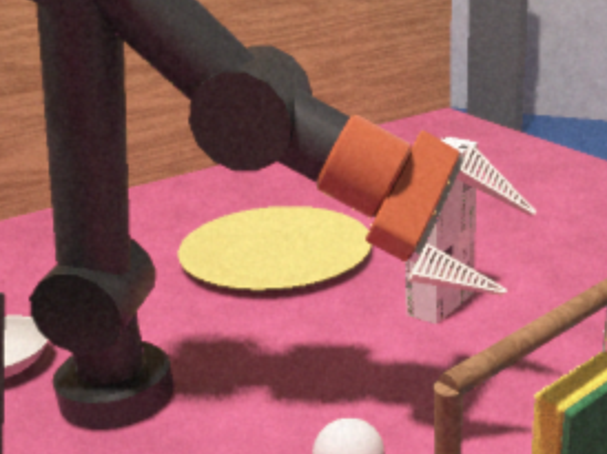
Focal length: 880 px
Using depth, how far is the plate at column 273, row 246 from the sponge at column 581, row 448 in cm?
Roughly 69.1 cm.

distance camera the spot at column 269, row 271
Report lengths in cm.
Roughly 103.6 cm.

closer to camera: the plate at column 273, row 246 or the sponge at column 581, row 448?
The sponge.

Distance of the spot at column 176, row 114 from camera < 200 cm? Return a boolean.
True

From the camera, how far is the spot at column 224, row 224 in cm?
Roughly 114.4 cm.

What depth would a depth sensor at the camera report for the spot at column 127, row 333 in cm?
Roughly 78.1 cm.

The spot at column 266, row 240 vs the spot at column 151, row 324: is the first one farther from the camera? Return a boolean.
True

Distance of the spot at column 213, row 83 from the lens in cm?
Roughly 65.7 cm.

